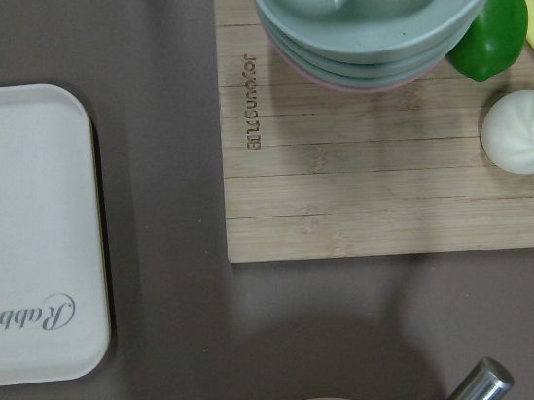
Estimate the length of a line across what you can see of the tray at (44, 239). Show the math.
True size ~ 22.5 cm
Edges: (55, 86), (55, 381)
Size in pixels = 381 - 86 = 295 px
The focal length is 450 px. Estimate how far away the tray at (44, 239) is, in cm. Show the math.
Depth = focal length * true size / size in pixels = 450 * 22.5 / 295 = 34.3 cm
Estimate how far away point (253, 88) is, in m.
0.33
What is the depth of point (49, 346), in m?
0.35
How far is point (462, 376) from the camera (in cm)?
35.5
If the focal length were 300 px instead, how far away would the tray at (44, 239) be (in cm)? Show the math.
Depth = focal length * true size / size in pixels = 300 * 22.5 / 295 = 22.9 cm
